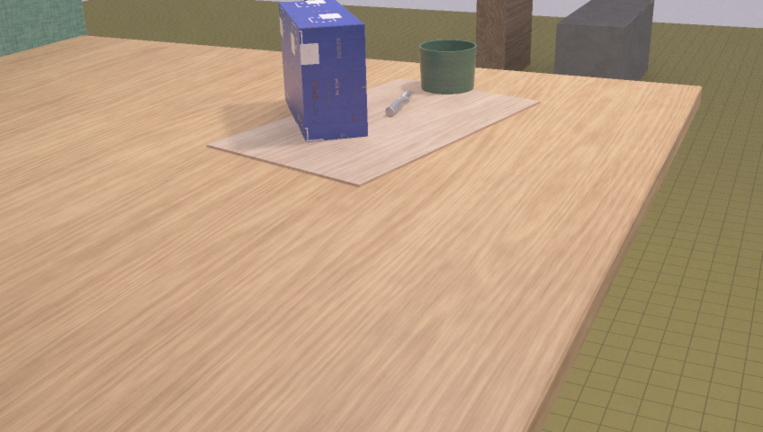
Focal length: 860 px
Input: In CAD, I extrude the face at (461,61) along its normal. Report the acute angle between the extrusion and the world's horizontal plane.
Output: 3°
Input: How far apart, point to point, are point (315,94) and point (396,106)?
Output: 14.5 centimeters
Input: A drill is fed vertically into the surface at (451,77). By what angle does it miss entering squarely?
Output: 87°
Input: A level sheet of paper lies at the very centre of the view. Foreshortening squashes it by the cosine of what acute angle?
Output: 67°
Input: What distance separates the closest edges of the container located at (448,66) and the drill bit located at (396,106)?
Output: 3.1 centimeters
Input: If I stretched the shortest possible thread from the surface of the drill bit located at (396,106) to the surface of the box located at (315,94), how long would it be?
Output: 3.8 centimeters
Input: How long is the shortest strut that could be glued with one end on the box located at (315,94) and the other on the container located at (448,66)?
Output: 11.5 centimeters
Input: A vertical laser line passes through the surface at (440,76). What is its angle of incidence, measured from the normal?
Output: 87°
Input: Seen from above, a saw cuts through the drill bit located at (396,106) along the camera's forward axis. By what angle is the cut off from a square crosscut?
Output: 72°
